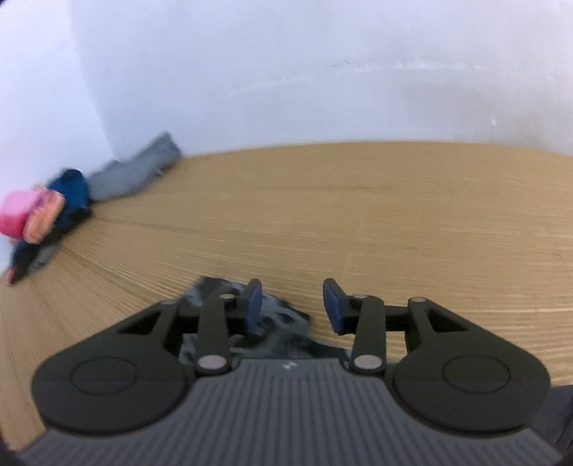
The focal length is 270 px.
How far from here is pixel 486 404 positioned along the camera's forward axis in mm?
38

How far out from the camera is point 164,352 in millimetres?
60

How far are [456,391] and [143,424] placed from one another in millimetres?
66

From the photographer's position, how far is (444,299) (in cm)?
21.4

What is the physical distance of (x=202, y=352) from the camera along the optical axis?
2.51 inches

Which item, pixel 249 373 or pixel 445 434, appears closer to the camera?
pixel 445 434

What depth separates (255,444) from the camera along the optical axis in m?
0.036

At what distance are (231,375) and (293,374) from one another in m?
0.014

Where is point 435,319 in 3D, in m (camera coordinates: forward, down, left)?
(0.083, 0.028, -0.051)

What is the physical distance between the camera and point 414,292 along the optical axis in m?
0.230

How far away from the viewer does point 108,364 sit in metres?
0.051

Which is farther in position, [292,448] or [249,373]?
[249,373]

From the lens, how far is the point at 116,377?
47mm

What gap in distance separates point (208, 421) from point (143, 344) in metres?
0.034

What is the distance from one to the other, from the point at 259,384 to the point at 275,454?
0.063ft

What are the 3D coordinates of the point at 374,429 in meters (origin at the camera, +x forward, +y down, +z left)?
(0.039, 0.035, -0.015)

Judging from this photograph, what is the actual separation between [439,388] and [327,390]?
2.6 centimetres

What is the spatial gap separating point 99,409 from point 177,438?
0.79 inches

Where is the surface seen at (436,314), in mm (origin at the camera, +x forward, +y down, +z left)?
(83, 26, -52)

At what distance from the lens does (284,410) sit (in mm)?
45
